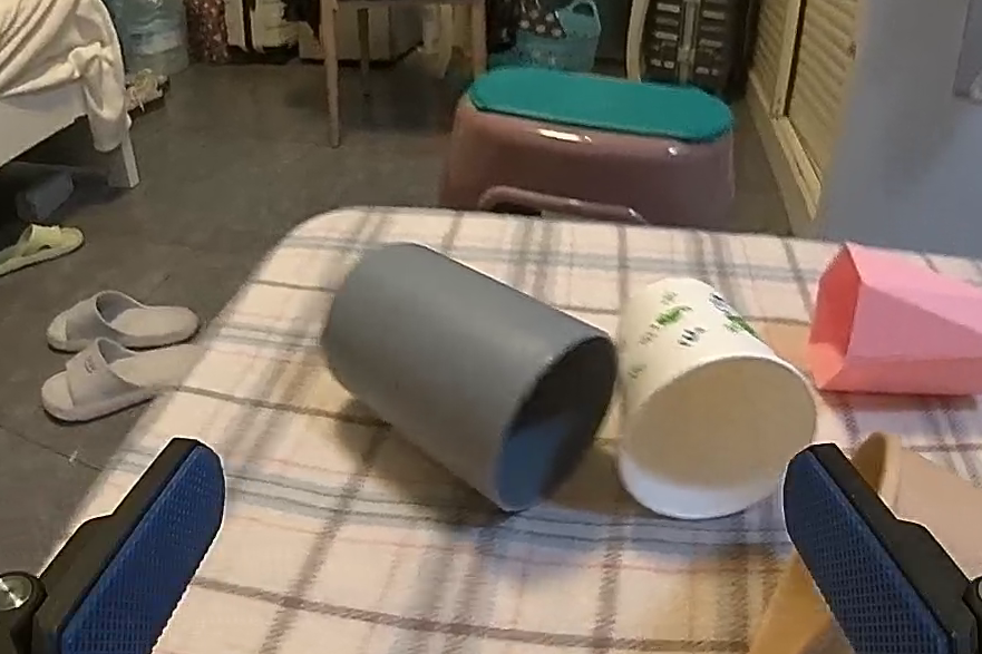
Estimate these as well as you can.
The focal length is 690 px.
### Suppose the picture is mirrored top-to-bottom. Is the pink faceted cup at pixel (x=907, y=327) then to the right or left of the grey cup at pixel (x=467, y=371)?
right

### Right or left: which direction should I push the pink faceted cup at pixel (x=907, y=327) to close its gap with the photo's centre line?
left

